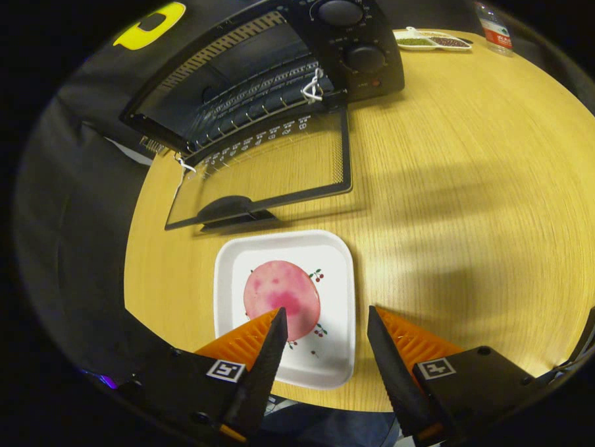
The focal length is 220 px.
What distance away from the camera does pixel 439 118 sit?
15.7 cm

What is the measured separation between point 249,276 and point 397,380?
0.182m

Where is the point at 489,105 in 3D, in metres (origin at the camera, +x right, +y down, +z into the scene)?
(0.199, -0.153, 0.126)

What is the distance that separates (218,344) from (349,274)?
113mm

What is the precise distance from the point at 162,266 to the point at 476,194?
0.478 m

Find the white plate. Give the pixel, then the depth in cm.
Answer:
[334,273], 17.5 cm

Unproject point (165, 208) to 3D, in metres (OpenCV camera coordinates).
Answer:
(-0.289, -0.040, 0.406)

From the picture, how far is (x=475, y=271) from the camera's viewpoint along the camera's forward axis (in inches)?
4.58

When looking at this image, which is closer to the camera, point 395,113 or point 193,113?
point 395,113

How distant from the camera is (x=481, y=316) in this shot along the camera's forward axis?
104 mm

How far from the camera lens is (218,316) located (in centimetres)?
20.5

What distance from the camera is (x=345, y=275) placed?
169 mm

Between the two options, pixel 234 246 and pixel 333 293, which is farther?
pixel 234 246

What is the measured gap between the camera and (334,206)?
0.194 m

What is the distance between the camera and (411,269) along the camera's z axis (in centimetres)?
14.5

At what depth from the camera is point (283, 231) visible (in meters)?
0.218

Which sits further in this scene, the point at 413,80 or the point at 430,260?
the point at 413,80

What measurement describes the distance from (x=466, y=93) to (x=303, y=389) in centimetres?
41.2
